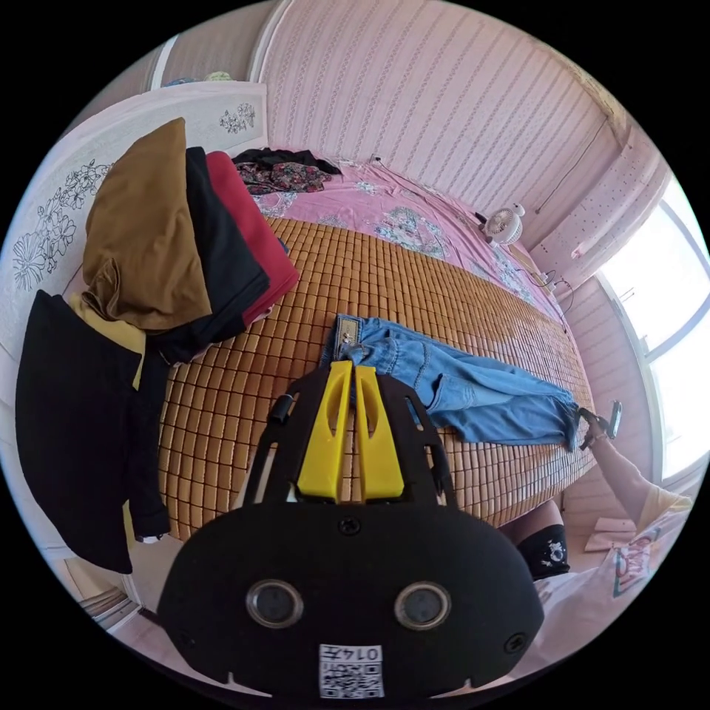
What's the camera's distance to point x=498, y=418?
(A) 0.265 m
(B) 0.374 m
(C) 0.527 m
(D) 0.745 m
C
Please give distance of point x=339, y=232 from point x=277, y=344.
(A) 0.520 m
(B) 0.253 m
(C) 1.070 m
A
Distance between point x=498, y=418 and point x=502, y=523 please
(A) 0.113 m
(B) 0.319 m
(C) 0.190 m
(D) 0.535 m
B
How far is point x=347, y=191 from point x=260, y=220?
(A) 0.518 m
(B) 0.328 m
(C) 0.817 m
C
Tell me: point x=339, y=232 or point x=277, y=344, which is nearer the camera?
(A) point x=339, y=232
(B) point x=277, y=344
B
